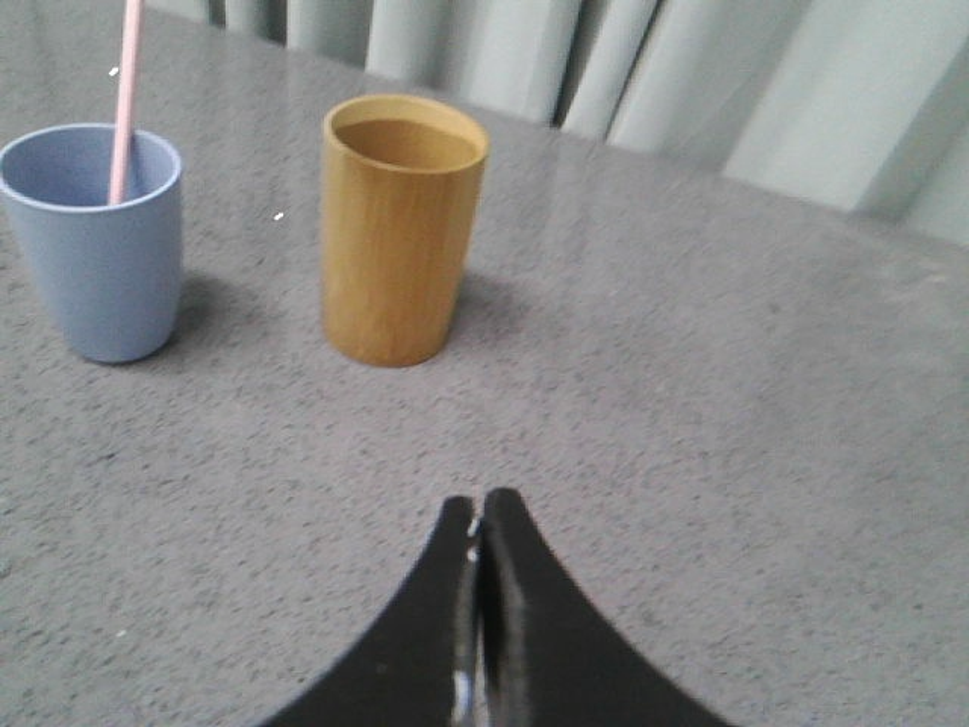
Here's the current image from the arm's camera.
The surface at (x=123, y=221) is 0.096 m above the table.
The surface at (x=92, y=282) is 0.063 m above the table.
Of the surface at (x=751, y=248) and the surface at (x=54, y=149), the surface at (x=751, y=248) is lower.
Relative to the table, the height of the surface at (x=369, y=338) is 0.023 m.
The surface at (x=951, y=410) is 0.000 m above the table.
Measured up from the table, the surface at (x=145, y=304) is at 0.041 m.
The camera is 0.302 m above the table.
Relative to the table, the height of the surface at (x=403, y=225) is 0.100 m.
